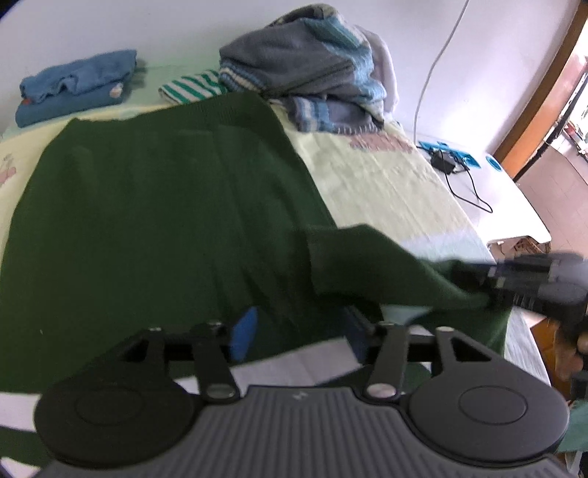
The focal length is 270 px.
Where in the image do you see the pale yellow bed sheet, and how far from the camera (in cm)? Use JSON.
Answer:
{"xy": [386, 184], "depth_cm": 35.0}

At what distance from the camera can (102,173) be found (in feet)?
0.772

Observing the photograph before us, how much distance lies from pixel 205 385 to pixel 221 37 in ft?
2.087

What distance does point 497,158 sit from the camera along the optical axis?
43.40 inches

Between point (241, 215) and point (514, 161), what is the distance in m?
1.556

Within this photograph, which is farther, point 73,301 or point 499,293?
point 499,293

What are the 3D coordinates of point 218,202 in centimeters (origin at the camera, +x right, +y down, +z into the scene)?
(-7.8, -4.0, 24.3)

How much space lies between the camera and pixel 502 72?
2.252ft

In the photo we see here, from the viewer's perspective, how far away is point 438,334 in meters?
0.089

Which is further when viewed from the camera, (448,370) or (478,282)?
(478,282)

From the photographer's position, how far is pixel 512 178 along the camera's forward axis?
4.108 ft

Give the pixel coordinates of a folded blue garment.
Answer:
(77, 85)

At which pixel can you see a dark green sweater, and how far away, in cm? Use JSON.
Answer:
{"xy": [147, 202], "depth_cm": 22.4}

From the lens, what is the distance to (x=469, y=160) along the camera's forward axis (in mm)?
841

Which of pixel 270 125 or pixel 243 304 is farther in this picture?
pixel 270 125

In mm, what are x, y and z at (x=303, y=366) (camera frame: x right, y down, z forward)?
(0, 88, 188)

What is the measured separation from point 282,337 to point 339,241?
0.094 meters

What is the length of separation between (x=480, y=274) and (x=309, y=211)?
182 mm

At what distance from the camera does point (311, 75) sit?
0.353 m

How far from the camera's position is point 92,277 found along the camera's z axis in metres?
0.174
